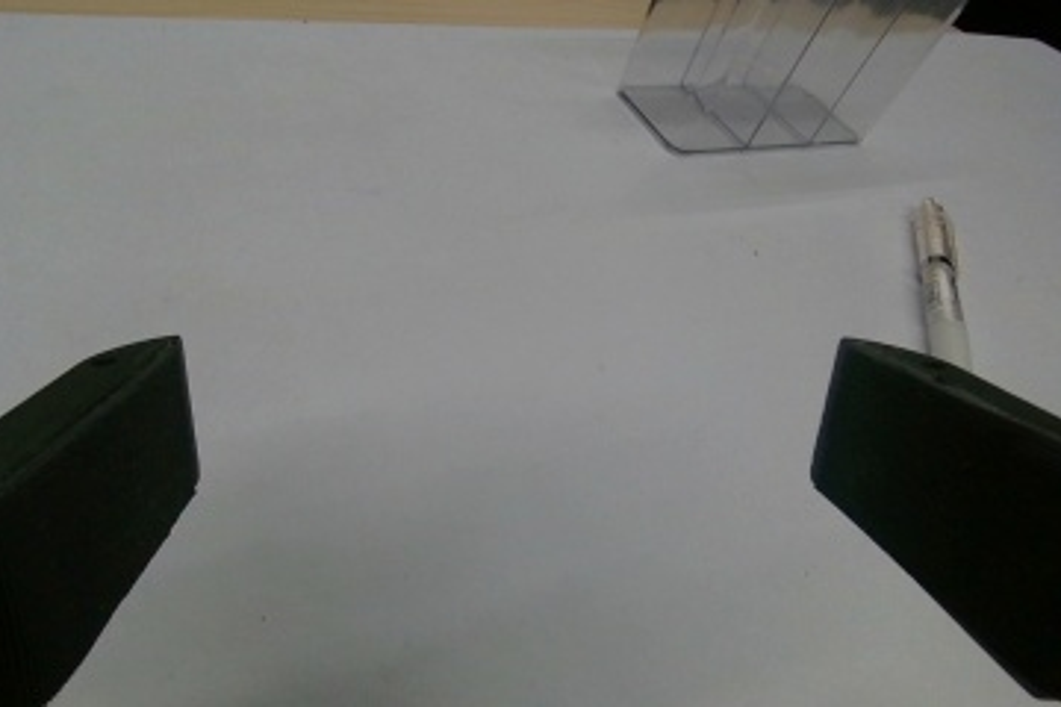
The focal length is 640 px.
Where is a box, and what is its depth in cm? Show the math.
Position in the image: (782, 75)
Edges: (623, 76), (909, 76)
Apparent size = 909 − 623 = 286 px
Real size ≈ 14.1 cm
Distance from the camera = focal length × real size / apparent size = 640 × 14.1 / 286 = 31.6 cm
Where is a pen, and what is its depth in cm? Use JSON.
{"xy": [941, 290], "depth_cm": 25.2}
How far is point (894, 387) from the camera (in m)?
0.081
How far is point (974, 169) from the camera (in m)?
0.348
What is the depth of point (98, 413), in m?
0.070
